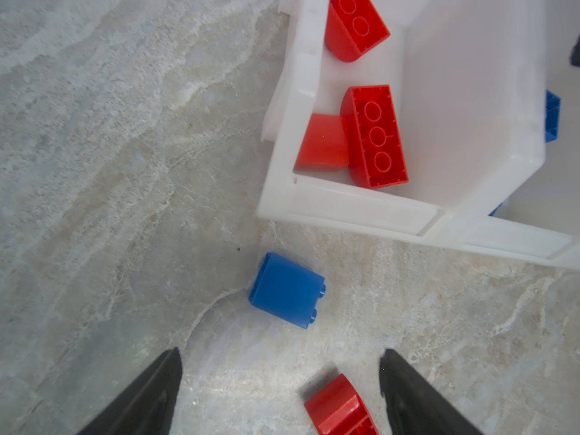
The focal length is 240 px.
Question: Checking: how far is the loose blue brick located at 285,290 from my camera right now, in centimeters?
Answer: approx. 14.4 cm

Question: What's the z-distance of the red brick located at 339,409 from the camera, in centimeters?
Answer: approx. 14.5 cm

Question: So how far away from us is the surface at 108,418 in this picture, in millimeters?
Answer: approx. 60 mm

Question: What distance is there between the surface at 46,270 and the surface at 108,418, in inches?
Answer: approx. 4.2 in

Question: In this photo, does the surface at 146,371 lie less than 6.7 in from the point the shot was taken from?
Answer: yep

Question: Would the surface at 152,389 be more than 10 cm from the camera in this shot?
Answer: nope

